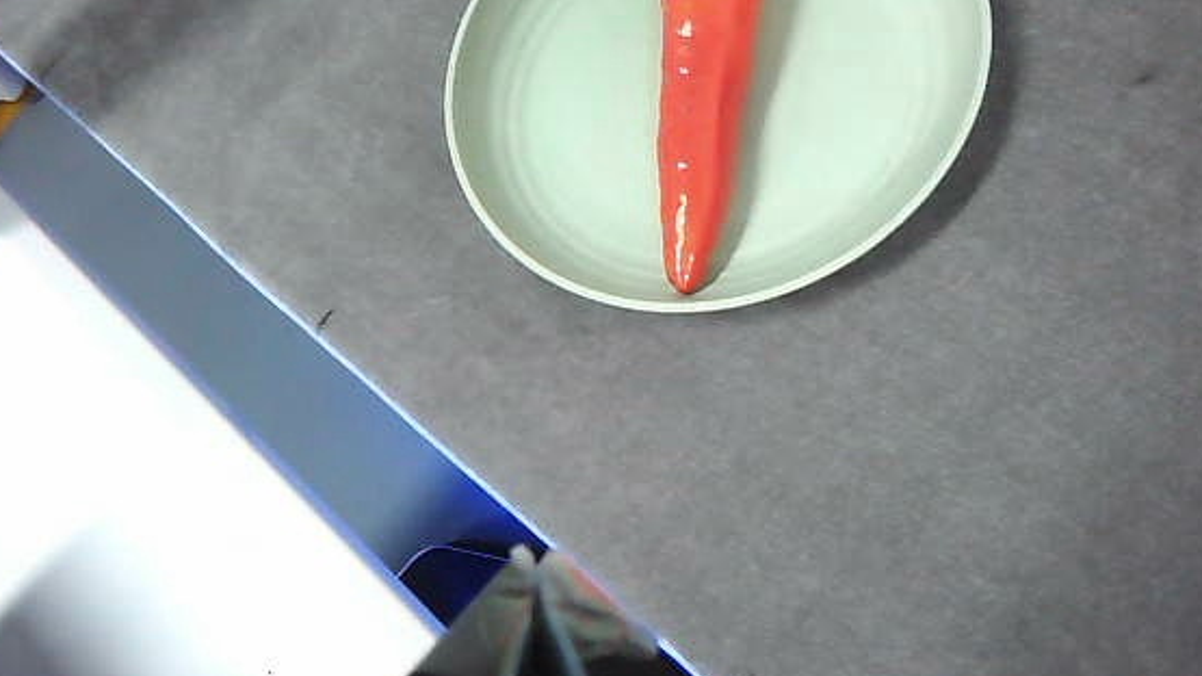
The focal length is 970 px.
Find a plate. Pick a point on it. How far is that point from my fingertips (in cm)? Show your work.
Where the fingertips would meet: at (538, 581), depth ~ 13.4 cm
Plate: at (876, 40), depth ~ 36.4 cm
Ahead = object depth - fingertip depth = 36.4 - 13.4 = 23.0 cm
Right of the fingertips ~ 12.5 cm
Down from the fingertips ~ -15.7 cm
Total distance = sqrt(ahead**2 + right**2 + down**2) = sqrt(23.0**2 + 12.5**2 + (-15.7)**2) = 30.5 cm
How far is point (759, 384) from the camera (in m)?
0.35
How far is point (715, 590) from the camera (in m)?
0.33
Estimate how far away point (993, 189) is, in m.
0.34
